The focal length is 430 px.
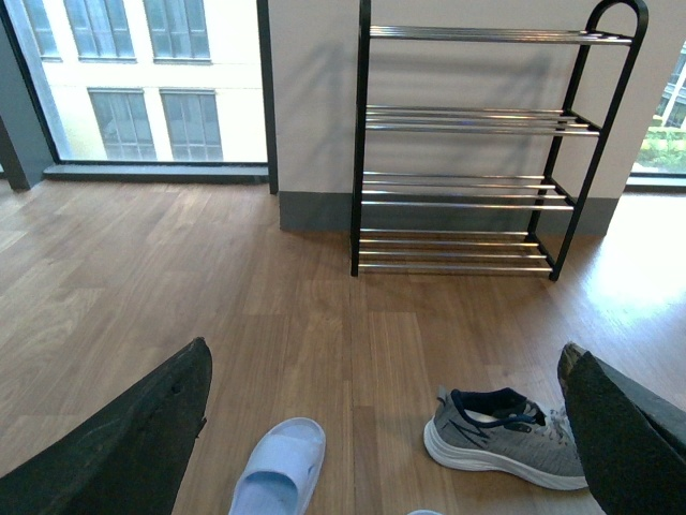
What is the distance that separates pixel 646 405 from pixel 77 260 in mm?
1227

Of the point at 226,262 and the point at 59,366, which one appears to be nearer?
the point at 59,366

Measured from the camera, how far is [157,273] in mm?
1019

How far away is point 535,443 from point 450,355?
23.2 cm

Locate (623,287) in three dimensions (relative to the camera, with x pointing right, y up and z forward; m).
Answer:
(0.639, -0.053, 0.965)

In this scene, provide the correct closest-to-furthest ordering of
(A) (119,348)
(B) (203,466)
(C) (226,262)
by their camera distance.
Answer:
(B) (203,466)
(A) (119,348)
(C) (226,262)

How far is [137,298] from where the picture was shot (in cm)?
92.9

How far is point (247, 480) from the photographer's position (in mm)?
542

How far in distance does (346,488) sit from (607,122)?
2.488 ft

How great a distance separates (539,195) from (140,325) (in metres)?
0.968

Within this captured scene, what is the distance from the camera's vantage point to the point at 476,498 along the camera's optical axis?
22.61 inches

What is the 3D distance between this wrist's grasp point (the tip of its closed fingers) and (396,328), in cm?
76.3

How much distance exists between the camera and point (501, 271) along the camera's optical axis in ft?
3.355

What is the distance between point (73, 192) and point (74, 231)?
0.318 meters

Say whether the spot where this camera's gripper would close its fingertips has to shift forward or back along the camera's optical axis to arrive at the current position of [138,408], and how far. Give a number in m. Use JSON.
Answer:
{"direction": "back", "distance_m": 0.028}

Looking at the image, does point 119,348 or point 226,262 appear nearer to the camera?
point 119,348

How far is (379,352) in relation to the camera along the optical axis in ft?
2.612

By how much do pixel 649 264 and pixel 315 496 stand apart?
0.976 metres

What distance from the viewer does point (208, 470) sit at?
60.3cm

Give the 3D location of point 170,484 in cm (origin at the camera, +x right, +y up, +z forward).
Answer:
(-3.4, -4.3, 8.3)

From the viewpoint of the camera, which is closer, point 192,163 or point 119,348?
point 119,348

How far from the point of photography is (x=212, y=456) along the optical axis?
2.035 ft

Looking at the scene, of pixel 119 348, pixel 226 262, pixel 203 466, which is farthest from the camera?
pixel 226 262

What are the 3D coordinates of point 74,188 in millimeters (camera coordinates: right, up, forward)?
(-934, 262, 1478)

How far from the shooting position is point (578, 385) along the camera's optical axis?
9.1 cm

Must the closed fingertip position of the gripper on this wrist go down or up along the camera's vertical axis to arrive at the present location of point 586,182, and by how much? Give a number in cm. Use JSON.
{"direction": "up", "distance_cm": 18.2}

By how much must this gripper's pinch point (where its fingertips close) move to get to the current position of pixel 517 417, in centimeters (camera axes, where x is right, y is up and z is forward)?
(23.3, -19.2, 48.7)
